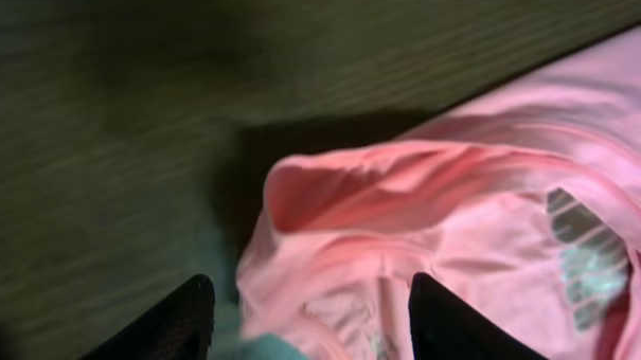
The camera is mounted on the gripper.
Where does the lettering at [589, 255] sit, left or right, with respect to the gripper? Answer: right
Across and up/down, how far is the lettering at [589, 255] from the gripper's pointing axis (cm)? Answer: 19.8 right, 8.5 down
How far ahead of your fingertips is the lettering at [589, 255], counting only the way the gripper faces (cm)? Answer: 11.6
